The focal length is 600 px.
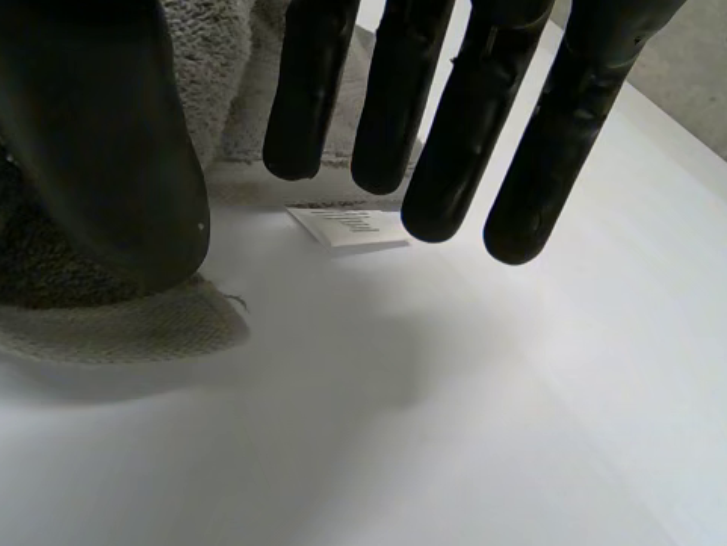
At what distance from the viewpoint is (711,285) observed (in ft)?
1.191

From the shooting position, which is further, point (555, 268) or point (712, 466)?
point (555, 268)

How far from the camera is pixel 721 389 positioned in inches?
11.07

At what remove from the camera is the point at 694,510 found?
0.218m

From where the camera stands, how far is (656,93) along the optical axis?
686 mm

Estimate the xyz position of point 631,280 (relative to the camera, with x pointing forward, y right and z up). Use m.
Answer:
(0.319, 0.139, -0.004)

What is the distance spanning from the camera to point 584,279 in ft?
0.982

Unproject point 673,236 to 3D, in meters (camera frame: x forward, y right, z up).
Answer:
(0.392, 0.198, 0.023)

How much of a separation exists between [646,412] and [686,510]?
0.131 ft

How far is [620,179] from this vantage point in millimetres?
433

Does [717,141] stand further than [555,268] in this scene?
Yes

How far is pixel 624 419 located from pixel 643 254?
0.145 meters

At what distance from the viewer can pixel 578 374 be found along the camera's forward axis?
0.245 meters

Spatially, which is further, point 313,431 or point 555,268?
point 555,268

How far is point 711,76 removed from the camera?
0.646 meters

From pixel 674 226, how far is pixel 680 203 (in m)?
0.056

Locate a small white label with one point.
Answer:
(355,224)

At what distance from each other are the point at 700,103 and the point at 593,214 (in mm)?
396
